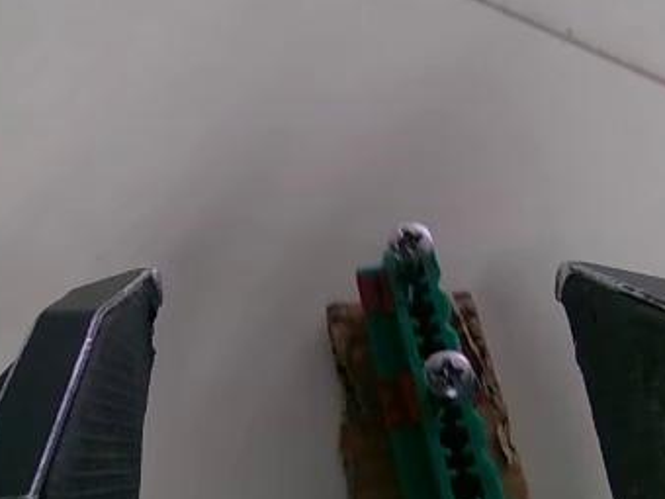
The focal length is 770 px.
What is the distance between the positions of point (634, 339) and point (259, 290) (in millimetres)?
65

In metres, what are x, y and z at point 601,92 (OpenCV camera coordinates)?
(0.054, -0.032, 0.160)

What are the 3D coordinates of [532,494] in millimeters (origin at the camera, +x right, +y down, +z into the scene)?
(30, 37, 118)

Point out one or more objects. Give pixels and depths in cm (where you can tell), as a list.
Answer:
- green block (433, 413): 10.9 cm
- worktop (16, 47)

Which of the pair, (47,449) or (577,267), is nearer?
(47,449)

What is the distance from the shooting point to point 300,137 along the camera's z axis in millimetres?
150

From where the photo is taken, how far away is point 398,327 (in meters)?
0.12

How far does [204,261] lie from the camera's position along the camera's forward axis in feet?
0.44

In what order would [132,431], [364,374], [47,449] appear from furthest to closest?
1. [364,374]
2. [132,431]
3. [47,449]

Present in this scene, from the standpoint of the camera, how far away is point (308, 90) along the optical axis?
0.512 ft

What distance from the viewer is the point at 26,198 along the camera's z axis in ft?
0.45

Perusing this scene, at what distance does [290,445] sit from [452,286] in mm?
40

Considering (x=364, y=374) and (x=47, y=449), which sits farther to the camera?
(x=364, y=374)

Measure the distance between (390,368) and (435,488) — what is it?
19mm

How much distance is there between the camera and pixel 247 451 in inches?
4.67

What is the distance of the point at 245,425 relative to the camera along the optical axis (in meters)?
0.12

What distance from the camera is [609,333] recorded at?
0.10 metres

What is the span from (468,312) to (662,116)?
0.06m
